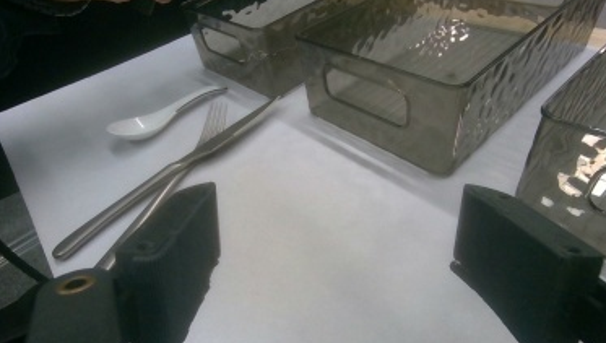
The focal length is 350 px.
Input: If I'm looking through this camera, how far away is the spot at pixel (473, 106)?
(a) 17.2 inches
(b) 8.9 inches
Output: b
Input: In this image, is the spot at pixel (190, 262) over 1 inch away from the camera?
(a) Yes
(b) No
Output: a
Input: How far back from the spot at pixel (405, 197) is the spot at pixel (393, 20) along the optical axis?
(a) 4.8 inches
(b) 7.1 inches
Output: a
Input: For the log: distance between the spot at pixel (393, 20) and the spot at pixel (190, 262)?
(a) 5.3 inches
(b) 3.2 inches
(c) 14.4 inches
(d) 8.8 inches
Output: c
Input: How far into the scene is the spot at pixel (212, 18), counting from the camera?
(a) 14.5 inches
(b) 8.7 inches
Output: a
